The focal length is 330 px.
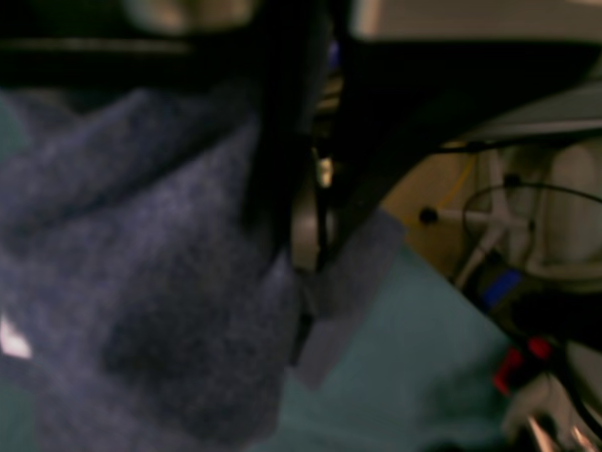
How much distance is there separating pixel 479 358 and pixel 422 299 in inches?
6.05

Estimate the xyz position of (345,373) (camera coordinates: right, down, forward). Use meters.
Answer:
(0.039, 0.131, 0.302)

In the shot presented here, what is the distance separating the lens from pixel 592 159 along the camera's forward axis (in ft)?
3.734

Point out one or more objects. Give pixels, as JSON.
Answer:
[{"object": "T-shirt", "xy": [133, 283]}]

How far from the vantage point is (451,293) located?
0.373 metres

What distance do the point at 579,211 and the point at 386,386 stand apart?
3.537 ft

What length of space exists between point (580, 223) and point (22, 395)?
1.331 meters

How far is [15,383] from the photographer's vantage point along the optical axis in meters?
0.172

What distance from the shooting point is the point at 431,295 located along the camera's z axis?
35.3cm

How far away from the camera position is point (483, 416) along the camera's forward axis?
456 millimetres

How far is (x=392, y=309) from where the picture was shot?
1.062ft

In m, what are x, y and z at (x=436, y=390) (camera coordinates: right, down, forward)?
(0.150, 0.183, 0.387)

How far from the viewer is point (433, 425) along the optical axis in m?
0.394

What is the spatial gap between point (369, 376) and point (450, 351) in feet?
0.409

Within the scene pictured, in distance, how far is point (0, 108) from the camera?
156mm
